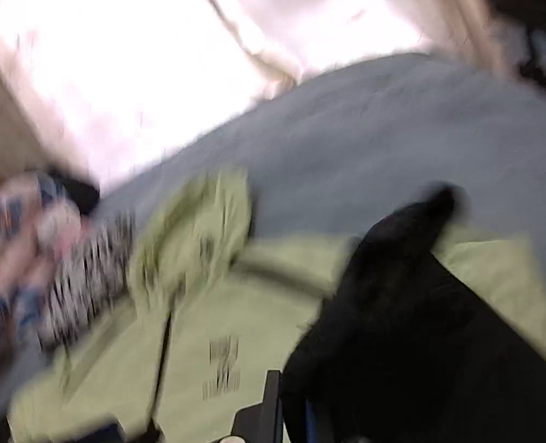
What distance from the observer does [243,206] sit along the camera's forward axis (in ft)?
1.715

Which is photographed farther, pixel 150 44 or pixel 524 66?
pixel 150 44

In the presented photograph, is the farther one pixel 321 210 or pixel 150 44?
pixel 150 44

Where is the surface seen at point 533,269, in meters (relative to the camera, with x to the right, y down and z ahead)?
(0.231, 0.030, 0.226)

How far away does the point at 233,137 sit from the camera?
0.950m

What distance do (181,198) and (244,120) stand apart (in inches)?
19.54

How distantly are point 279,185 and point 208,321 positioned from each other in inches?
10.99

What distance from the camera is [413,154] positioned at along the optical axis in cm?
45.9

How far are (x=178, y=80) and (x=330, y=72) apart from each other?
58.2 cm

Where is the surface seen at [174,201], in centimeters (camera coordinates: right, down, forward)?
(-20.0, -4.7, 65.8)

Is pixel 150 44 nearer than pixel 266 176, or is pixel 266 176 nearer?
pixel 266 176

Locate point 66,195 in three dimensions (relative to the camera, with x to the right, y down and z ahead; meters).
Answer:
(-0.773, -0.137, 1.077)

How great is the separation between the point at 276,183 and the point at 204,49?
86.4 cm

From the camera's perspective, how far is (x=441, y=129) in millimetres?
475

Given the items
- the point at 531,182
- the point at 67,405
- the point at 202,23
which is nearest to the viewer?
the point at 531,182

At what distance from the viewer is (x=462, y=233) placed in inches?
11.26

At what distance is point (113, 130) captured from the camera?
1.300m

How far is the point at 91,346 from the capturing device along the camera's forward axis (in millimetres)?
482

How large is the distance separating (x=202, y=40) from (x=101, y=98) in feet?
1.619

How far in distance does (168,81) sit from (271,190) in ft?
3.009

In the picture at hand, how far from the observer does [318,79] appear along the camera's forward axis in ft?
3.403

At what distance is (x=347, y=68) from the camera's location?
1.007 m

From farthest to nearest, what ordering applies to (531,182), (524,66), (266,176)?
(524,66), (266,176), (531,182)
